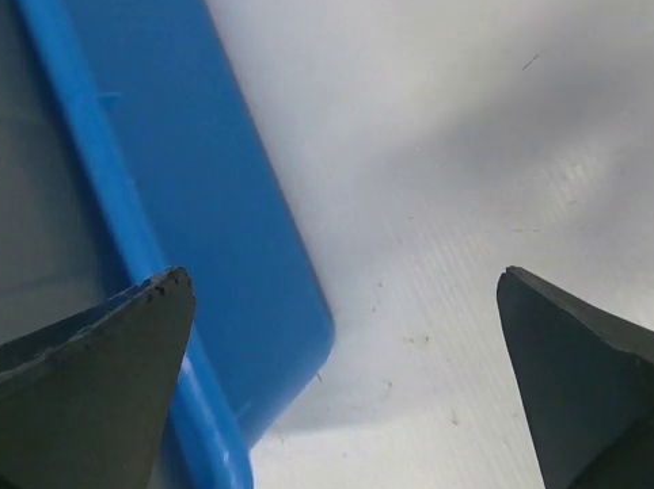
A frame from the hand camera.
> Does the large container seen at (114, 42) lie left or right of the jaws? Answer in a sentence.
For alignment with the large container, the direction of travel is left.
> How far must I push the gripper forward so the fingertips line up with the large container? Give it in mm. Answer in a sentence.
The approach depth from the fingertips to the large container is about 131 millimetres.
